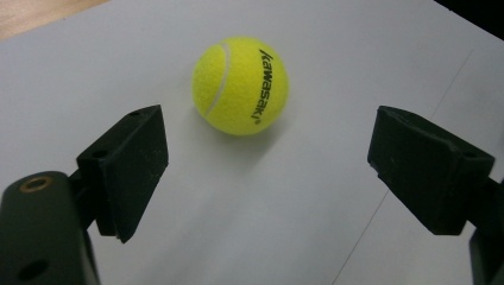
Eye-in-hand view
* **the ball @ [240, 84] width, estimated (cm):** 6.1
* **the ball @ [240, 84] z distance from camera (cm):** 14.9
